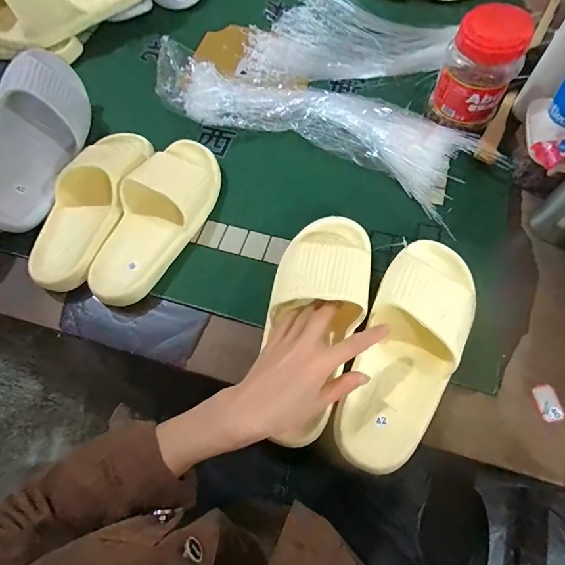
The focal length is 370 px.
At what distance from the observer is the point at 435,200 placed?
1.673 ft

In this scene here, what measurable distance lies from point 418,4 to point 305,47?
281mm

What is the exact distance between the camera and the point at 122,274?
17.87 inches

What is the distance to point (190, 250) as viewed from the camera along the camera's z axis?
1.609 ft

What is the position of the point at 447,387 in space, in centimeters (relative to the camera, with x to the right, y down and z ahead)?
(17.6, 11.2, 39.8)

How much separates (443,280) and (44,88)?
23.67 inches

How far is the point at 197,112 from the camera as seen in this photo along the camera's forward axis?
56.6 cm

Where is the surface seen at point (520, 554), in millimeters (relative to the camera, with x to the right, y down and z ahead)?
(588, 671, 921)

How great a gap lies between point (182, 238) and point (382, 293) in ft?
0.84

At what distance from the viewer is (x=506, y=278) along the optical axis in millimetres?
464

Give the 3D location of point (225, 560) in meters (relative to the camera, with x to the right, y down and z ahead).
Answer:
(-0.052, 0.252, 0.337)

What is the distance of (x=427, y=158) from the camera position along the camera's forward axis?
0.52 meters

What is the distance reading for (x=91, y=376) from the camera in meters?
0.66

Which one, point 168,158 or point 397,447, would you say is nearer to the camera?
point 397,447

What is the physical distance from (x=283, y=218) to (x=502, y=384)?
0.35 m

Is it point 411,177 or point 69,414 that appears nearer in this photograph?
point 411,177

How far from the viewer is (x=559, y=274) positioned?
460 millimetres

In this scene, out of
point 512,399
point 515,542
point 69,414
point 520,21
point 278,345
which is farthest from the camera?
point 515,542

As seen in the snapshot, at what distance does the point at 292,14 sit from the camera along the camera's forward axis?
2.319ft

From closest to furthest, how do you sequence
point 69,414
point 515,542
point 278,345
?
point 278,345
point 69,414
point 515,542

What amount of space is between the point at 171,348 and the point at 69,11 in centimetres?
63.5

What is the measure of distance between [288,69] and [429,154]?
0.30m
